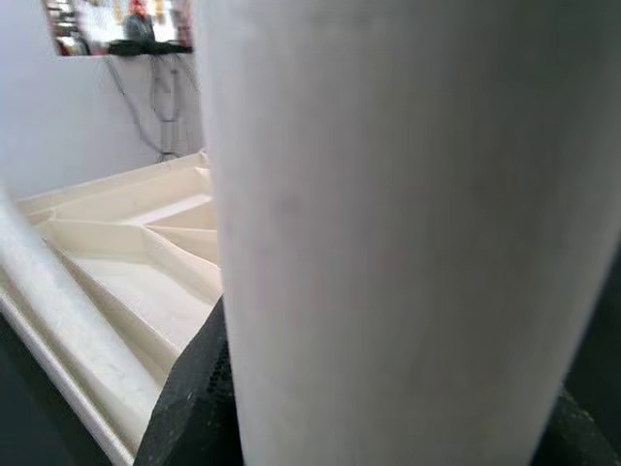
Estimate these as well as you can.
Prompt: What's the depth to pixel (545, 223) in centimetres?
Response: 4.9 centimetres.

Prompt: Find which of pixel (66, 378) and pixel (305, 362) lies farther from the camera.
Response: Pixel (66, 378).

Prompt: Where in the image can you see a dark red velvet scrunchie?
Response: Dark red velvet scrunchie not visible.

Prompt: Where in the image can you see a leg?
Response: (388, 194)

